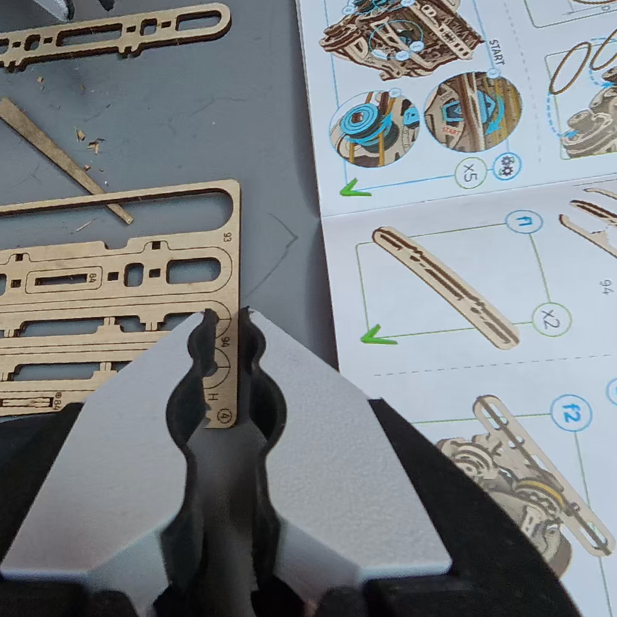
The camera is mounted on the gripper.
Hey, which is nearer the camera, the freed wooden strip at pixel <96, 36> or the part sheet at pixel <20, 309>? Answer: the part sheet
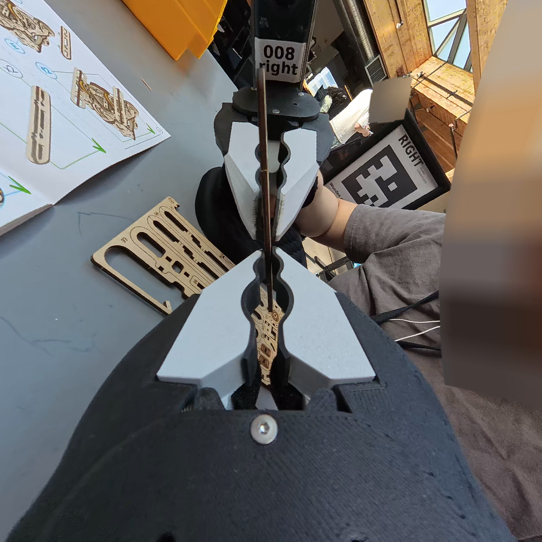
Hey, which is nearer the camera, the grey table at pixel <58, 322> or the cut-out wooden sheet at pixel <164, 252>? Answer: the grey table
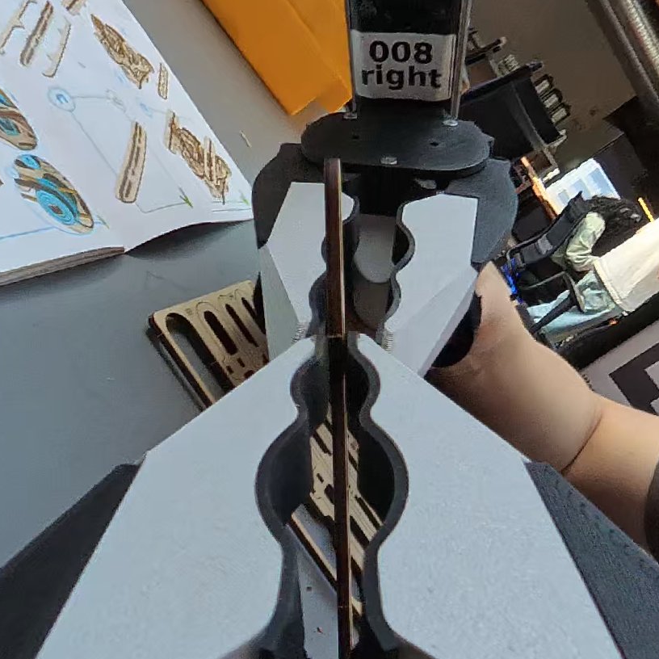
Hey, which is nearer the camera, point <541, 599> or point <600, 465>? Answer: point <541, 599>
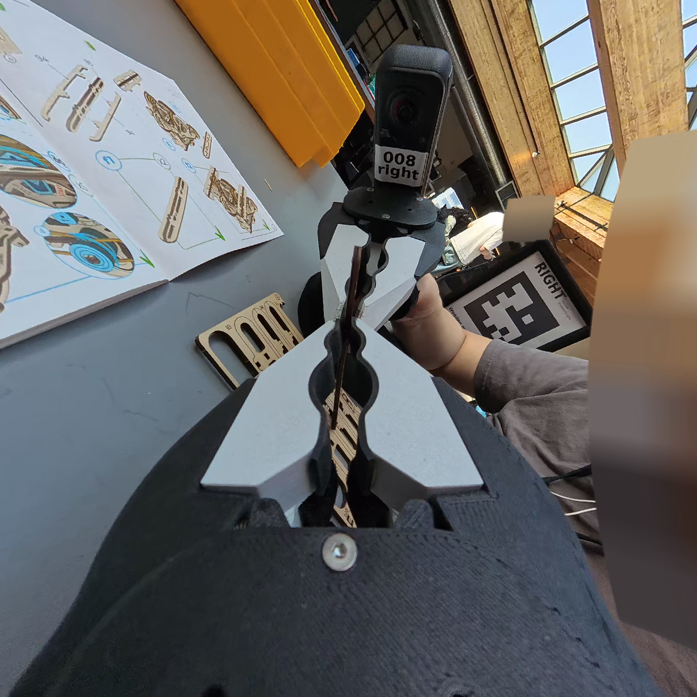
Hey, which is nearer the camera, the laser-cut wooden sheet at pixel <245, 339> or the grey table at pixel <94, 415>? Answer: the grey table
